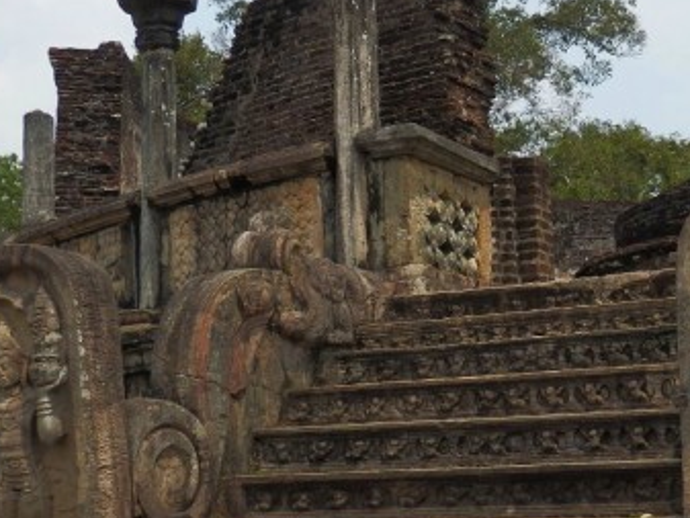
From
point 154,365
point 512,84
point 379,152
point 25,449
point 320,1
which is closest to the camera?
point 25,449

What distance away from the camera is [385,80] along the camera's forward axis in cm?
1325

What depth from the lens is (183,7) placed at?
34.9 ft

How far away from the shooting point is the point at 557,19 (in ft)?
93.5

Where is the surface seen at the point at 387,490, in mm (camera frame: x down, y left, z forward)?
(928, -173, 4748)

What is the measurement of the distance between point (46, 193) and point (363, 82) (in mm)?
7550

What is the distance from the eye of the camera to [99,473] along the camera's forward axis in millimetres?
4178

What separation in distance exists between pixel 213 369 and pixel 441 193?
3218 millimetres

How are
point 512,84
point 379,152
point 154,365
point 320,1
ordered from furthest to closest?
point 512,84, point 320,1, point 379,152, point 154,365

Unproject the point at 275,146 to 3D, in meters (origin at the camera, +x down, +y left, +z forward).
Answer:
(-1.45, 0.88, 15.76)

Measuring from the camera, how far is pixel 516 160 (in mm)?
14325

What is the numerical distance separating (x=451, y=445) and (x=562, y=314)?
3.97ft

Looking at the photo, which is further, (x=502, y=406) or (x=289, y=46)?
(x=289, y=46)

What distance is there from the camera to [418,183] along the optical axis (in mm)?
7773

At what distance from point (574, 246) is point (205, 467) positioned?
696 inches

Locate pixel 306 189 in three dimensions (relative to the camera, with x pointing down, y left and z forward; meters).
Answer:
(-0.45, 0.24, 7.92)

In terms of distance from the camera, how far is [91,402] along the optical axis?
420cm

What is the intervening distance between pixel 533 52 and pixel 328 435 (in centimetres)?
2404

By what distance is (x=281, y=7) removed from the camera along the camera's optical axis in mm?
15845

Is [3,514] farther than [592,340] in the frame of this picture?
No

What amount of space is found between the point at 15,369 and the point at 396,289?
3.44 meters

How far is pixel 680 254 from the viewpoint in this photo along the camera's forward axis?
11.5ft

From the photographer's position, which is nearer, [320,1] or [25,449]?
[25,449]
